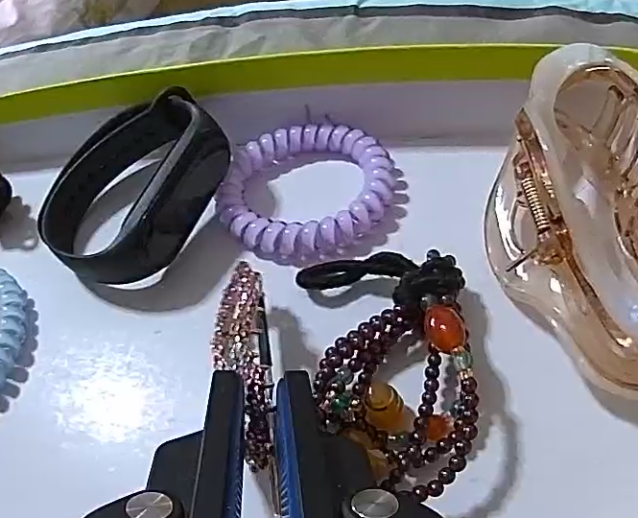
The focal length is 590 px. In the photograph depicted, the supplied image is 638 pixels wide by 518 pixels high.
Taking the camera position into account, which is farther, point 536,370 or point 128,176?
point 128,176

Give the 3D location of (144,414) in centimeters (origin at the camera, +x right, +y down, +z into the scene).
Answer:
(-4.3, 4.0, 14.1)

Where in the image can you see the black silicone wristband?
(144, 194)

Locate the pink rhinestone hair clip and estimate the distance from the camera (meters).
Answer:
[245, 318], 0.147 meters

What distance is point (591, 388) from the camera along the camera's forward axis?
0.13 metres

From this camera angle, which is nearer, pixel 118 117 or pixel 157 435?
pixel 157 435

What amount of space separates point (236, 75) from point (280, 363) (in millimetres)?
91

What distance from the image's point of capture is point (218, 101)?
0.18 meters

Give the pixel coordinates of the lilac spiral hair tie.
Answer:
(312, 199)

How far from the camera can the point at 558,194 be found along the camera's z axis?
4.73 inches

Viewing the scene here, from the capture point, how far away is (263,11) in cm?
24.9

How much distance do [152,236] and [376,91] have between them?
0.261ft

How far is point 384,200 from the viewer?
0.16 m

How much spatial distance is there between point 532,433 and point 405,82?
4.14 inches

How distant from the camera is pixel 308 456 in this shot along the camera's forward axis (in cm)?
9.0

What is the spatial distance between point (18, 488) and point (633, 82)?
19.2 cm

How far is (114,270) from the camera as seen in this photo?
0.16 meters

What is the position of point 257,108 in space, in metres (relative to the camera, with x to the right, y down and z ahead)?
(-0.019, -0.048, 0.184)

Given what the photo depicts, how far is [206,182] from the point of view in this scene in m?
0.17

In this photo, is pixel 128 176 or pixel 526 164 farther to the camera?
pixel 128 176
